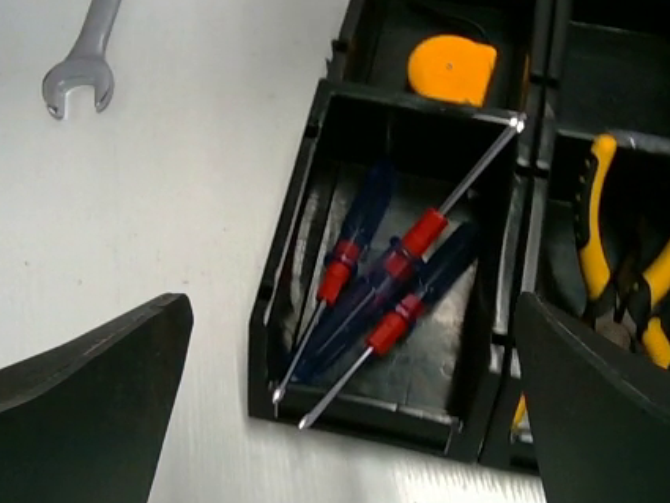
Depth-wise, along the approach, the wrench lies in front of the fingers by 289 mm.
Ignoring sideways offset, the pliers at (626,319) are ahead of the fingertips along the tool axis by 91 mm.
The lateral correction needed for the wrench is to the left.
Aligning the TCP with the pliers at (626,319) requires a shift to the right.
